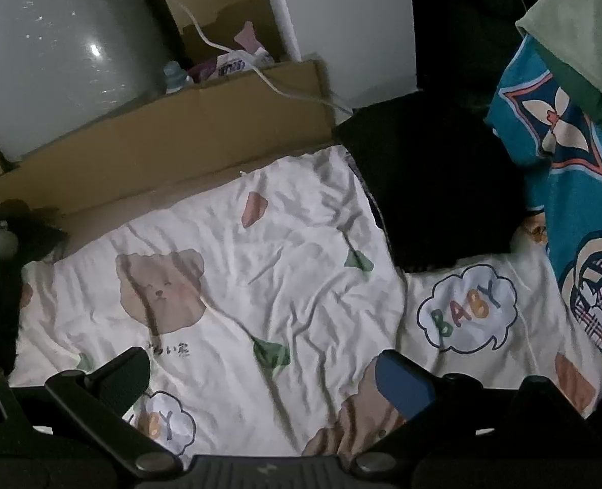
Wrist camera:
(1) Which one is less deep in the scene, the surface at column 64, row 159 or the surface at column 412, row 271?
Solution: That would be the surface at column 412, row 271.
(2) is the surface at column 257, row 409 further away than 390 mm from cam
Solution: yes
(3) the surface at column 42, row 199 vs the surface at column 400, row 338, which is further away
Solution: The more distant is the surface at column 42, row 199.
(4) what is distance of the surface at column 365, row 393 to the camera
Solution: It's 502 mm away.
(5) Where along the depth axis is the surface at column 497, row 276, counting from the camera?
Solution: About 558 mm.
